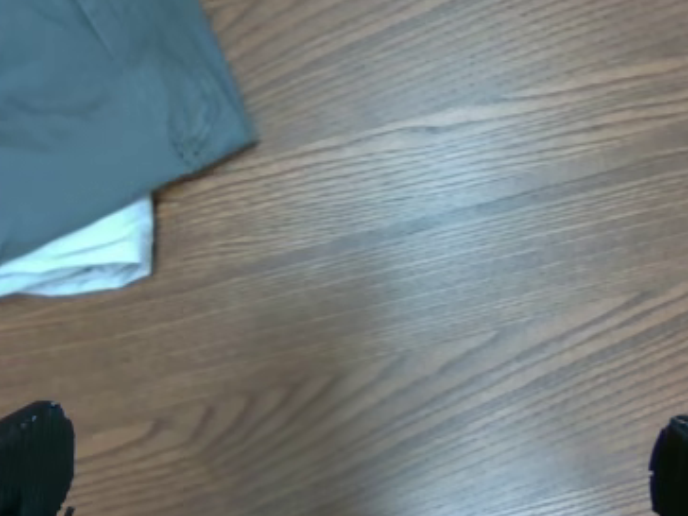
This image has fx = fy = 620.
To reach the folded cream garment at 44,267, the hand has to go left.
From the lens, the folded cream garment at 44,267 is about 39.9 cm away.
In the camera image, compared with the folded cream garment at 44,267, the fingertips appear lower.
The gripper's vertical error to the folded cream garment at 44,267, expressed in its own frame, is 13.1 cm down.
